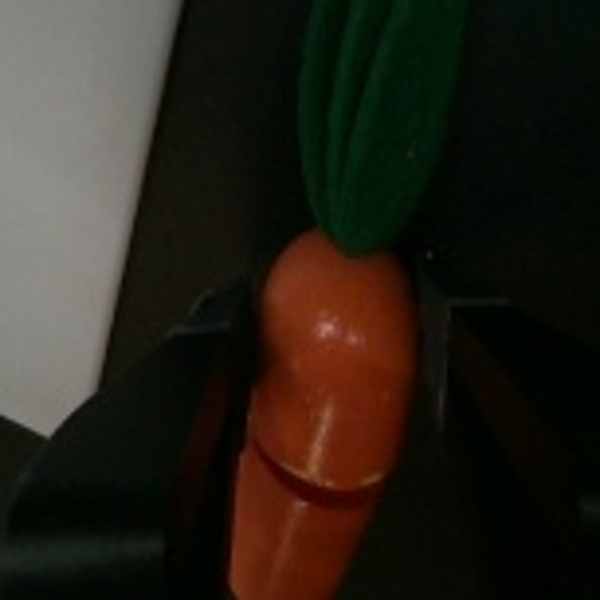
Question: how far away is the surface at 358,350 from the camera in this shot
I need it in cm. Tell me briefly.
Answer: The camera is 12.5 cm from the surface at 358,350.

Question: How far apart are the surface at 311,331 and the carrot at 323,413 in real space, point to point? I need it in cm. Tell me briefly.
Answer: Around 1.3 cm, point to point.

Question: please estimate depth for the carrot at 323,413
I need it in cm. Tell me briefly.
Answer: The camera is 12.8 cm from the carrot at 323,413.

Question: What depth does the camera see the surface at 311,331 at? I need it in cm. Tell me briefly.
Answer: About 12.6 cm.

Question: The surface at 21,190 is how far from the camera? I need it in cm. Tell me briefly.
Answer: About 15.2 cm from the camera.

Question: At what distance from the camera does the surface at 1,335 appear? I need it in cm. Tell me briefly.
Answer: Close to 17.0 cm.

